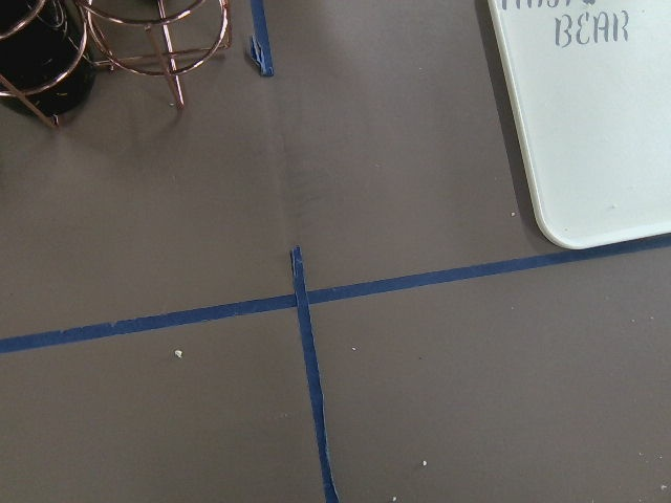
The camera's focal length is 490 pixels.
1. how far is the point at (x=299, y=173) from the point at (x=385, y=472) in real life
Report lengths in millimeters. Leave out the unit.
238
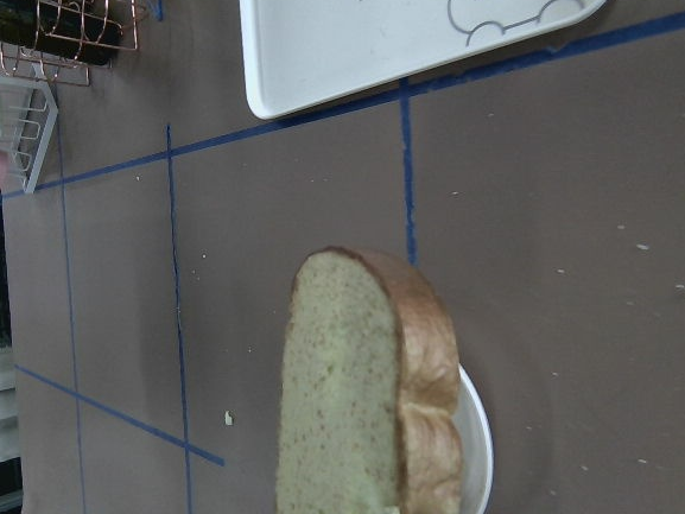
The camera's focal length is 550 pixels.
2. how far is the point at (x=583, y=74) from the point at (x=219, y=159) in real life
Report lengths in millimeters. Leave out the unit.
436
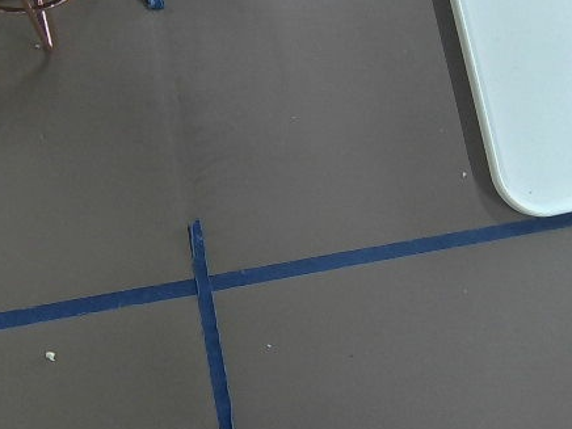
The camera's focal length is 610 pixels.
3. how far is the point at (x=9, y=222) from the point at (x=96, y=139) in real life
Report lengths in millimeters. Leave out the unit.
70
